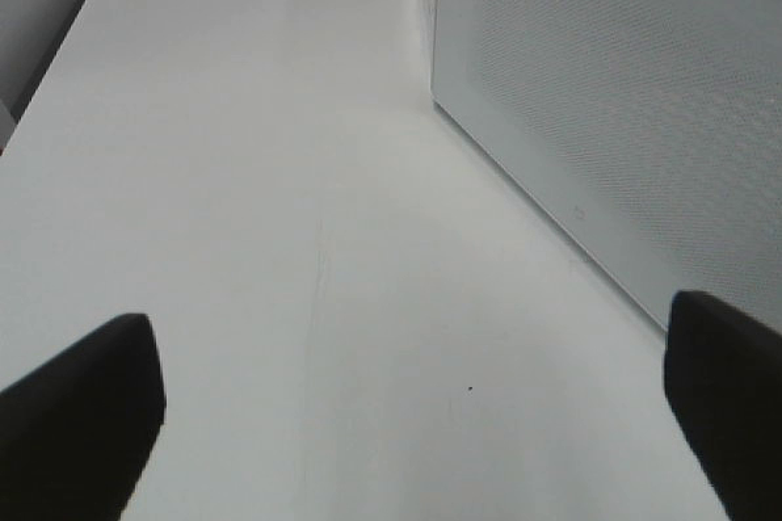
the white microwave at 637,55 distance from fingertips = 26 centimetres.
